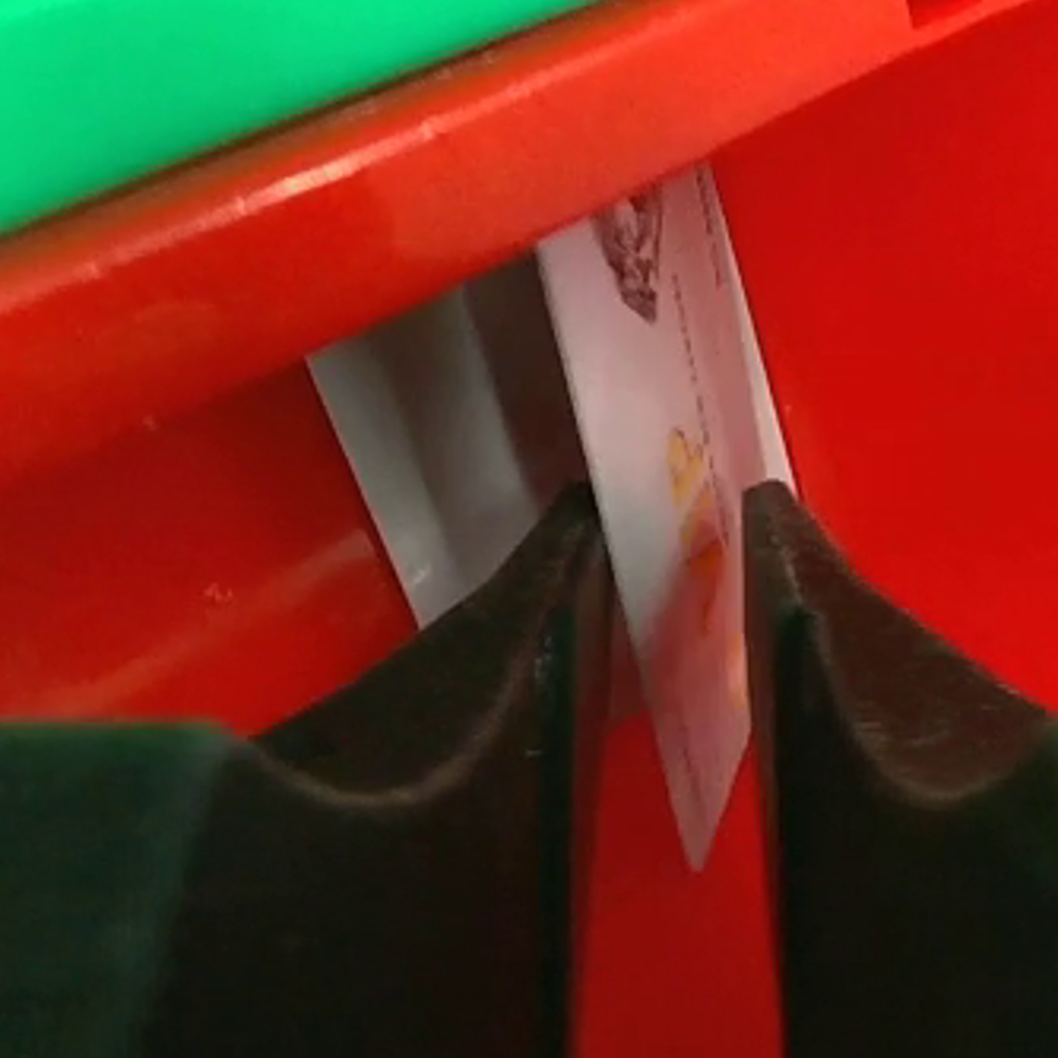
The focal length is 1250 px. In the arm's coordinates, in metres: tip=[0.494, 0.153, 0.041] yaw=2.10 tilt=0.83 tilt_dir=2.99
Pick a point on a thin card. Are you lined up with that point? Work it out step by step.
Thin card: at (669, 388)
Going straight down, the gripper lands at: (676, 503)
Error right in the picture: about -0.003 m
Error up in the picture: about 0.016 m
Picture right, in the arm's axes = (cos(yaw), sin(yaw)) = (cos(2.10), sin(2.10)) = (-0.505, 0.863)
Picture up, in the arm's axes = (-sin(yaw), cos(yaw)) = (-0.863, -0.505)
Move = error right * picture right + error up * picture up = -0.003 * (-0.505, 0.863) + 0.016 * (-0.863, -0.505) = (-0.012, -0.011) m
New position = tip + move = (0.494, 0.153) + (-0.012, -0.011) = (0.482, 0.142) m
Distance to move = sqrt((-0.012)^2 + (-0.011)^2) = 0.016 m
Lined up (within 0.02 m)? 0.016 < 0.02, so yes
